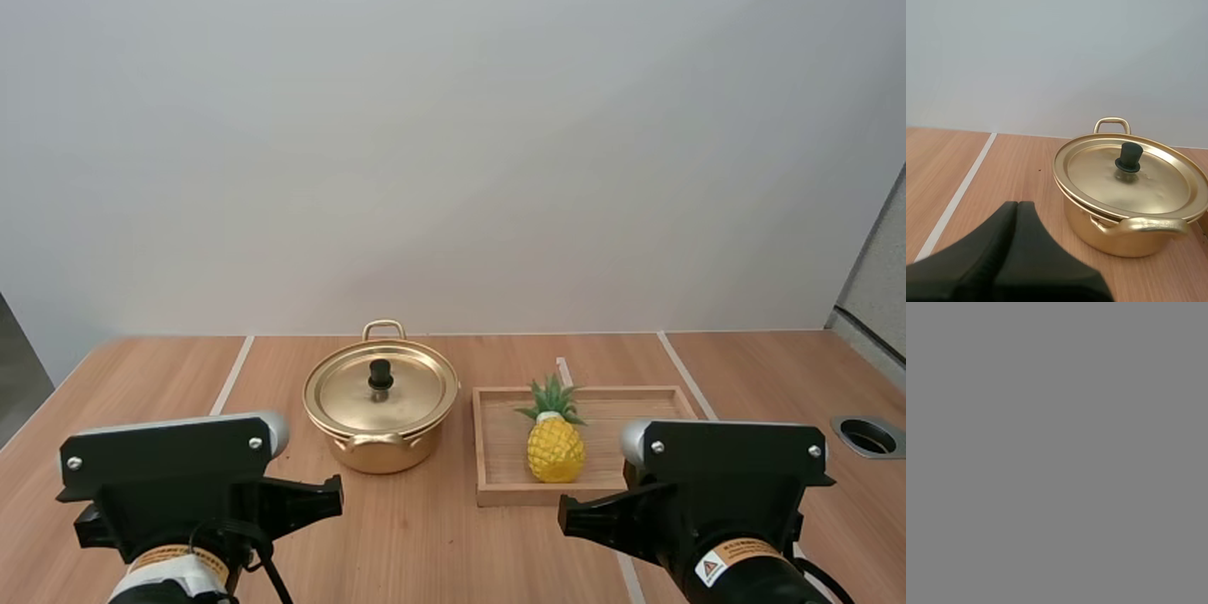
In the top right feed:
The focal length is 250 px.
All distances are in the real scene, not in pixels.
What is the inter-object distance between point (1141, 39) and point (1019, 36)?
197 mm

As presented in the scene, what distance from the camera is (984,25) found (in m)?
0.39

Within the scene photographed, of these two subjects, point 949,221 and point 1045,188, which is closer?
point 949,221

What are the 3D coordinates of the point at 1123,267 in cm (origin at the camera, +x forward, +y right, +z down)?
(25.6, 6.9, 12.1)

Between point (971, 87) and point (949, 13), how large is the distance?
12.5 centimetres

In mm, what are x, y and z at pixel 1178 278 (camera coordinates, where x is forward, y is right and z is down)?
(249, 121, 129)

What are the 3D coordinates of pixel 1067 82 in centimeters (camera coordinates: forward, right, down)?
(43.9, 1.7, -12.3)

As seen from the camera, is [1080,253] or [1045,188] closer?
[1080,253]

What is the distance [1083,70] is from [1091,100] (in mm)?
58

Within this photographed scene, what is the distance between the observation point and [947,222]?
11.43 inches

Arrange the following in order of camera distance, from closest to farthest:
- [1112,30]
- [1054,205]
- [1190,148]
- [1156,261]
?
[1156,261] → [1054,205] → [1112,30] → [1190,148]

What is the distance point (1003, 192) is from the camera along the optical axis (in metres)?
0.34

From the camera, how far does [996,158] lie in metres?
0.42

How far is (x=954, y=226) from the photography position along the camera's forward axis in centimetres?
28.6

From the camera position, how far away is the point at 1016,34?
400 millimetres

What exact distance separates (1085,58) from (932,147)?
1.035 feet

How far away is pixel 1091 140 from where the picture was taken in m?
0.34

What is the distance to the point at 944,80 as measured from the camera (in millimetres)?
447

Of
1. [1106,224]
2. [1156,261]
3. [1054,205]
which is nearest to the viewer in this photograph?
[1106,224]

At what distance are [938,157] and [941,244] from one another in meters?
0.19

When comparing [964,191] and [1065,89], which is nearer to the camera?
[964,191]

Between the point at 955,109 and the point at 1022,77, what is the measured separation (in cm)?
15.4

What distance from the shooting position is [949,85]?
45.3cm
